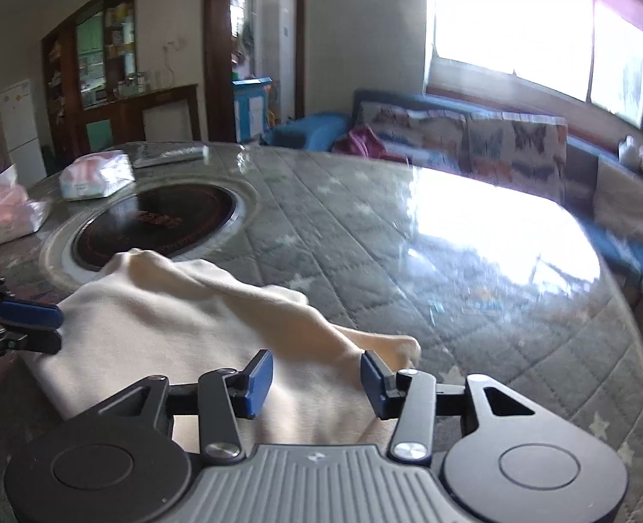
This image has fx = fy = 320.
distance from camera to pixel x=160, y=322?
Pixel x=160, y=322 sits about 195 mm away.
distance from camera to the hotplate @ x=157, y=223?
The hotplate @ x=157, y=223 sits about 365 mm away.
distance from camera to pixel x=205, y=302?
Pixel x=205, y=302 sits about 214 mm away.
